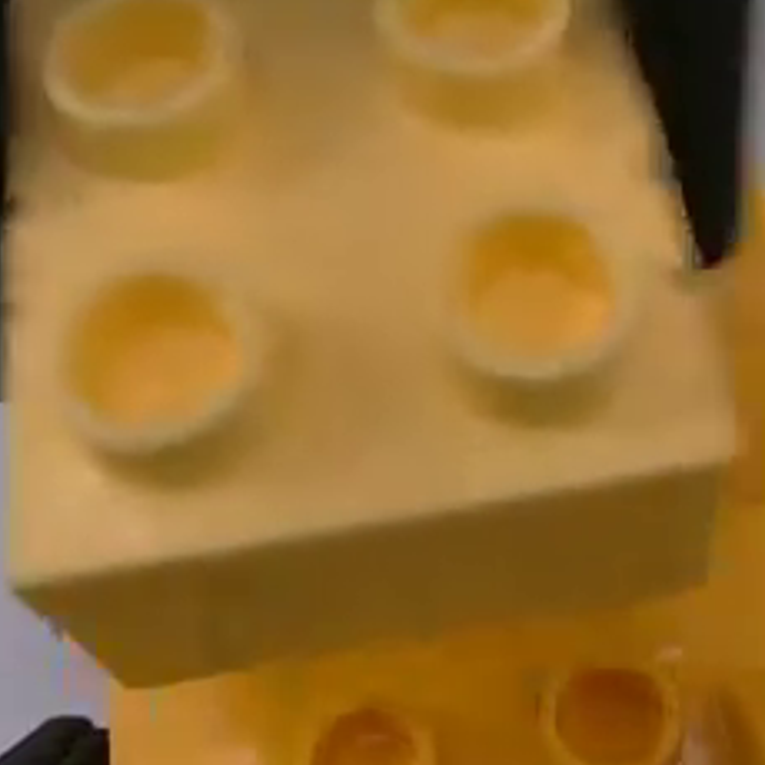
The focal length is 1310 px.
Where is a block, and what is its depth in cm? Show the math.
Location: (364, 344)
Edge pixels: (4, 328), (682, 235)
Size in the image = sqrt((682 - 4)^2 + (328 - 235)^2) = 684 px
True size ≈ 3.2 cm
Depth = focal length * true size / size in the image = 1310 * 3.2 / 684 = 6.1 cm
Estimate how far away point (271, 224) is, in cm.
6.2
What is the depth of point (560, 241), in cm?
6.2
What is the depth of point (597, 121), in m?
0.066
